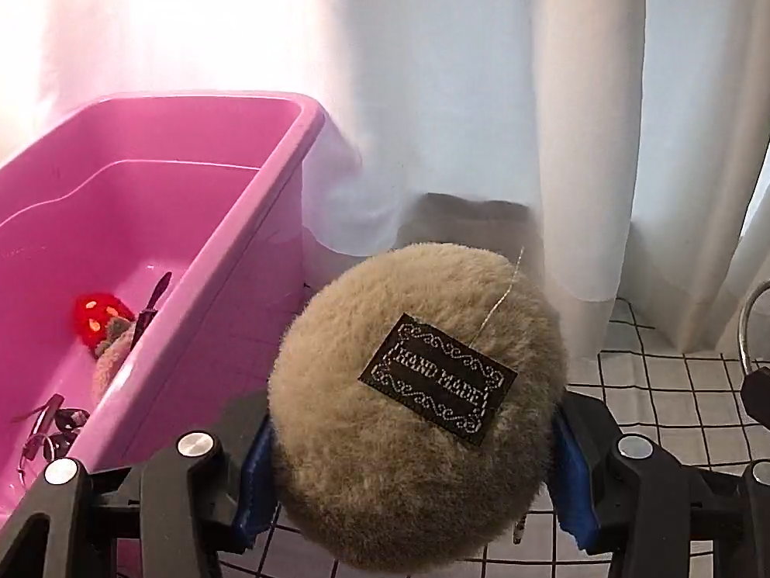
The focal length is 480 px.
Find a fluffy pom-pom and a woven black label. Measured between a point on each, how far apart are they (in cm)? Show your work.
Fluffy pom-pom: pixel (374, 482), depth ≈ 7.7 cm
Woven black label: pixel (452, 385), depth ≈ 8.4 cm
Offset across the image ≈ 2.2 cm
Depth offset = 8.4 − 7.7 = 0.7 cm
Straight-line distance = √(offset across the image² + depth offset²) = √(2.2² + 0.7²) = 2.3 cm
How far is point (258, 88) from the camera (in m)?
0.384
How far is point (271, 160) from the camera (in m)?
0.272
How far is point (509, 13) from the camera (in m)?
0.343
